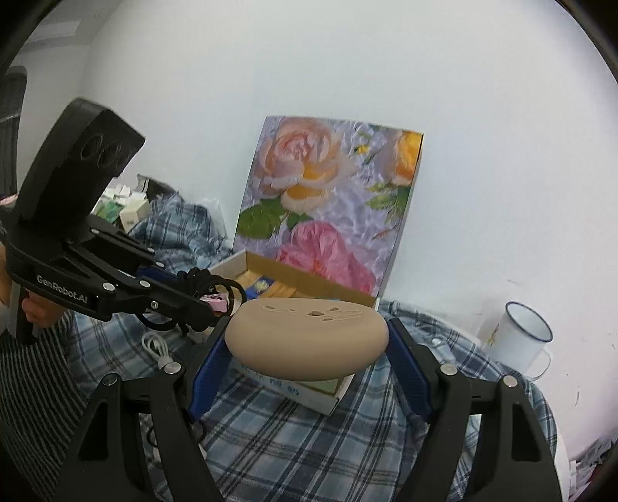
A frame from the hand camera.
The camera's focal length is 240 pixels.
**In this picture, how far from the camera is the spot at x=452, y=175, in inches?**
Depth: 12.4 inches.

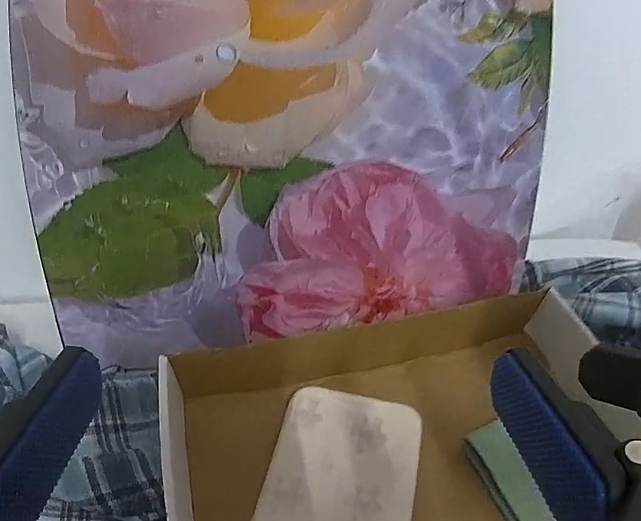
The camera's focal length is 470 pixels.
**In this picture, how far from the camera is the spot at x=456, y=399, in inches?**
Depth: 10.1 inches.

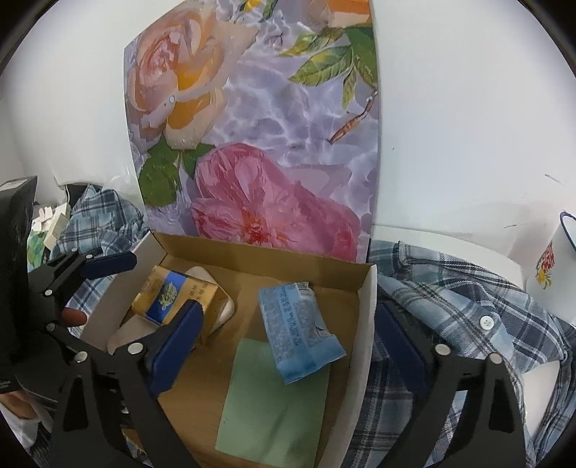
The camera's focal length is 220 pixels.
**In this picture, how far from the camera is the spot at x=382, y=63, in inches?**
Depth: 5.1 inches.

